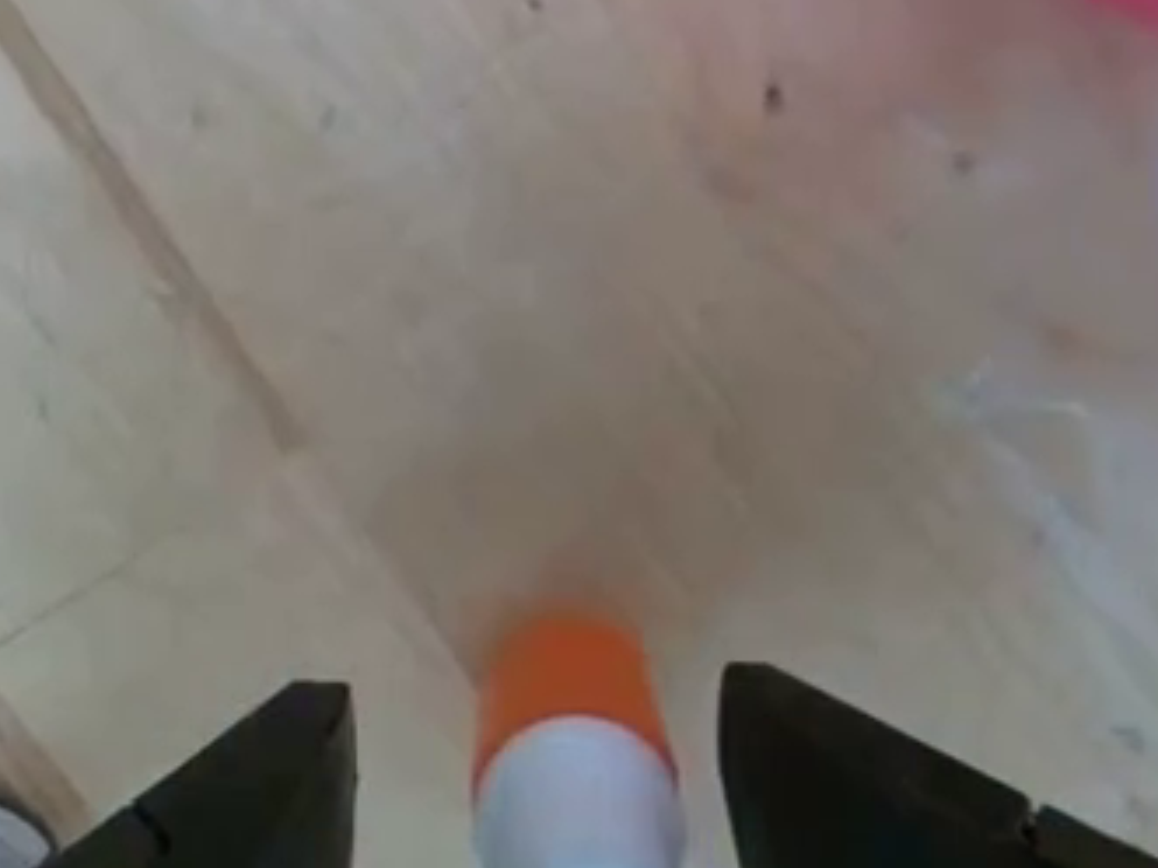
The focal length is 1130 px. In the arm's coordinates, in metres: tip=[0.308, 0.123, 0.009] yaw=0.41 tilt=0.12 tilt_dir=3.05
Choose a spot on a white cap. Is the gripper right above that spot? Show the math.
White cap: at (572, 796)
Spot straight below the gripper: (542, 705)
Offset right in the image ≈ 0.003 m
Offset up in the image ≈ 0.001 m
Image right, in the arm's axes = (cos(yaw), sin(yaw)) = (cos(0.41), sin(0.41)) = (0.917, 0.399)
Image up, in the arm's axes = (-sin(yaw), cos(yaw)) = (-0.399, 0.917)
Move = offset right * image right + offset up * image up = 0.003 * (0.917, 0.399) + 0.001 * (-0.399, 0.917) = (0.002, 0.002) m
Target = tip + move = (0.308, 0.123) + (0.002, 0.002) = (0.310, 0.125) m
Distance to move = sqrt(0.002^2 + 0.002^2) = 0.003 m
Lined up (within 0.02 m)? 0.003 < 0.02, so yes
